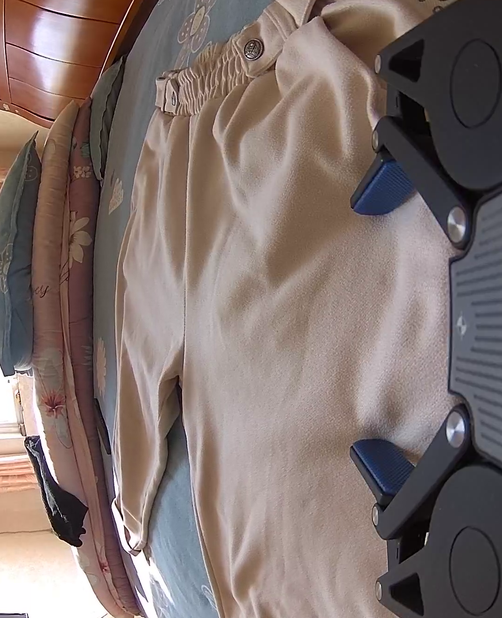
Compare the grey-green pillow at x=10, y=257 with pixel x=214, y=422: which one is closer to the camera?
Pixel x=214, y=422
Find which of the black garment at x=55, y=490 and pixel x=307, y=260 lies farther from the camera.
The black garment at x=55, y=490
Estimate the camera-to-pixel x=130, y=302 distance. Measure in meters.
0.442 meters
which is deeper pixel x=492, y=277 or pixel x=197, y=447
Pixel x=197, y=447
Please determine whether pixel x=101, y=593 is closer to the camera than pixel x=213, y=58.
No
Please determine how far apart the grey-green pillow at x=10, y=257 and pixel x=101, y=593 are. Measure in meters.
1.240 meters
